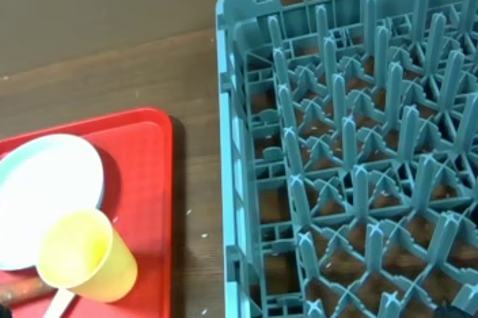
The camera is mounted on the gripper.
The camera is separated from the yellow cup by 16 inches.
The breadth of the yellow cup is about 4 inches.
